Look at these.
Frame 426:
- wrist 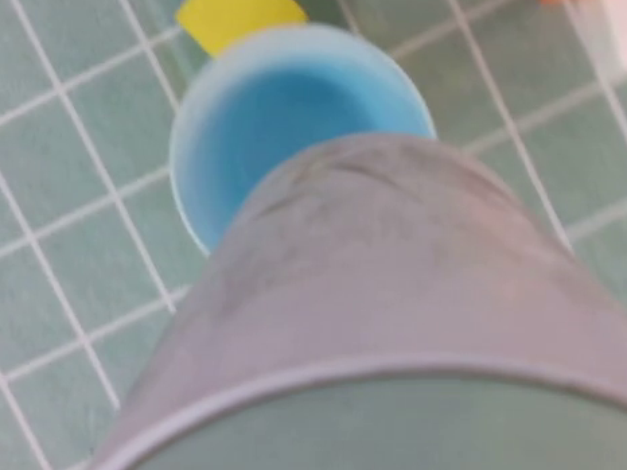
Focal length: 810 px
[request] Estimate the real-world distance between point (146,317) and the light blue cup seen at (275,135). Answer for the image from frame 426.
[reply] 131 mm
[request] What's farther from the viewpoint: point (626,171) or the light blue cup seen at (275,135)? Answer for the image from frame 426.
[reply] Point (626,171)
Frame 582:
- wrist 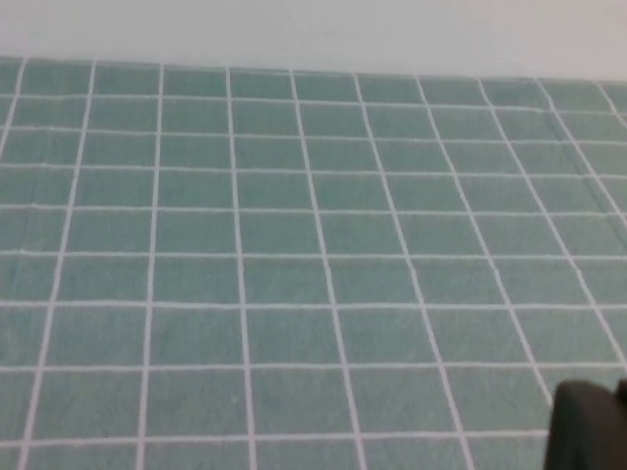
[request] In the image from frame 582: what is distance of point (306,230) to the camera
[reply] 496 mm
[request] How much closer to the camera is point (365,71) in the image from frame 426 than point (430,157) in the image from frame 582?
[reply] 328 mm
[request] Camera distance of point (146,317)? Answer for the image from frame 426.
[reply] 353 mm
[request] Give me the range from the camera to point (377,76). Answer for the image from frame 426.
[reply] 247 mm
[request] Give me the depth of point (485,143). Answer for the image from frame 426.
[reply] 352 mm
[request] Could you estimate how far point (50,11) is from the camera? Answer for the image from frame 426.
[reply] 343 mm
